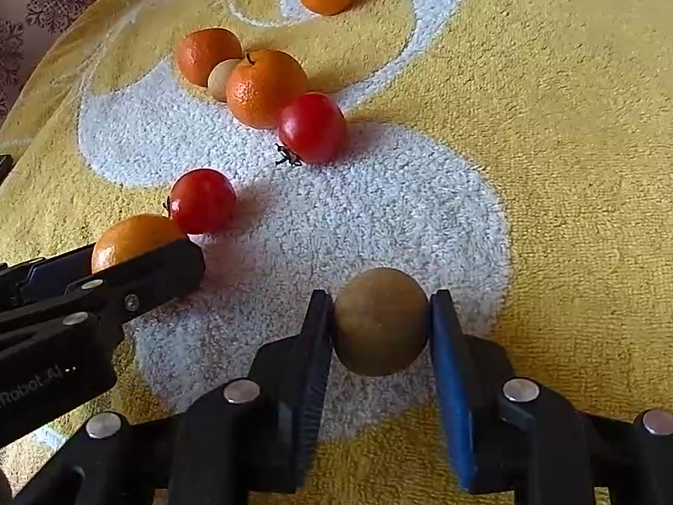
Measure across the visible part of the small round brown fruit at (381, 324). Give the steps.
Real span ≈ 2.8 cm
Edge pixels: (381, 267), (381, 376)
Span in pixels = 376 - 267 = 109 px
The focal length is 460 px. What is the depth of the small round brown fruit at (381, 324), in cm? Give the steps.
Depth = focal length * real span / span in pixels = 460 * 2.8 / 109 = 11.8 cm
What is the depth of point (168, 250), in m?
0.148
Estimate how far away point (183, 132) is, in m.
0.250
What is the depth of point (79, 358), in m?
0.085
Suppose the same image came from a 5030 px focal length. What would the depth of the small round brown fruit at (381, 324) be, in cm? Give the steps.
Depth = focal length * real span / span in pixels = 5030 * 2.8 / 109 = 129.2 cm
